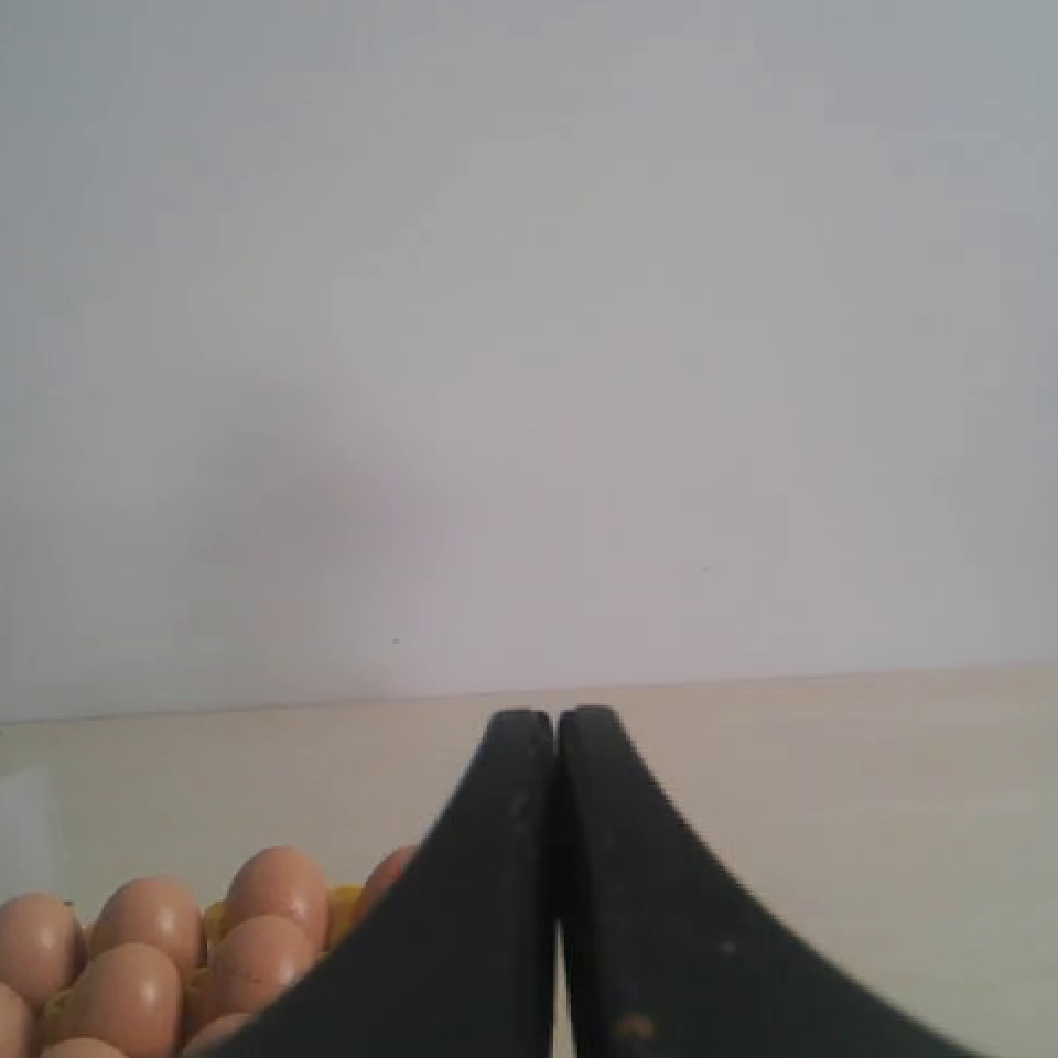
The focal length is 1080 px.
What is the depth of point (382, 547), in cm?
70.5
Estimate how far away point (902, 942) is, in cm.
47.4
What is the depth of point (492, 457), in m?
0.686
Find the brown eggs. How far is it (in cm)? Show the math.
Position in the image: (148, 970)
Edge pixels: (75, 985), (182, 1011)
Apparent size = √((182 − 75)² + (1011 − 985)²) = 110 px
Physical size ≈ 3.7 cm
Depth = focal length × physical size ÷ apparent size = 1080 × 3.7 ÷ 110 = 36.3 cm
